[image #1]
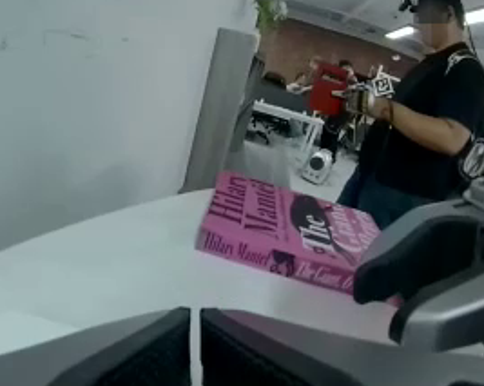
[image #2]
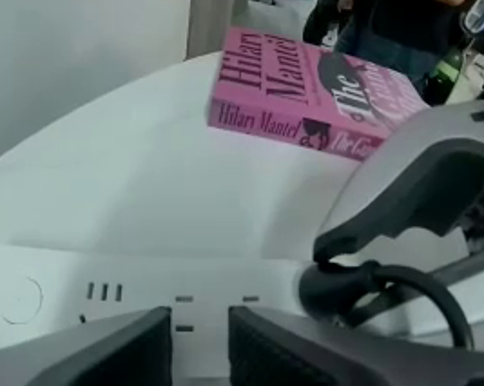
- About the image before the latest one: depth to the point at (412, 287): 157 mm
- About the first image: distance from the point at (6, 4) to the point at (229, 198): 306 mm
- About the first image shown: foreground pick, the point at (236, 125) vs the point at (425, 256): The point at (425, 256)
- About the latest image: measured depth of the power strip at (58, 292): 114 mm
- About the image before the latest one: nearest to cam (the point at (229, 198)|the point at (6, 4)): The point at (6, 4)
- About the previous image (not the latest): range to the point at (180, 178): 1011 mm
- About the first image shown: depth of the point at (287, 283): 277 mm
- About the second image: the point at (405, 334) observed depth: 93 mm
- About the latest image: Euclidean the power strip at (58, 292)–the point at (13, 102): 220 mm
